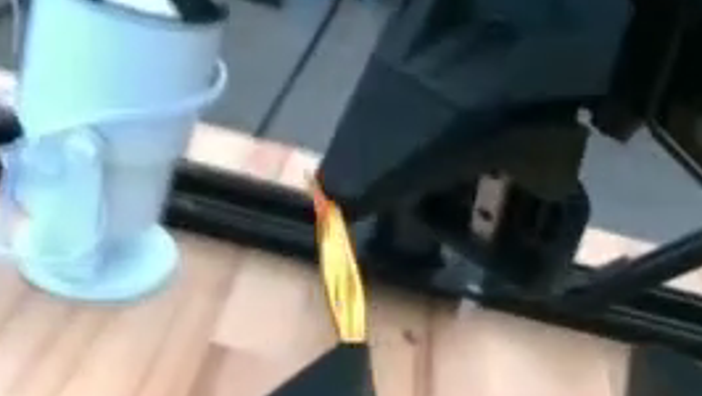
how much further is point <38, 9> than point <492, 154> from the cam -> Around 0.265 m.
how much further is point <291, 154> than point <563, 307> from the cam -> Around 0.140 m.
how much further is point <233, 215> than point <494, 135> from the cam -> Around 0.440 m.
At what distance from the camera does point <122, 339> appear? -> Around 0.525 m.
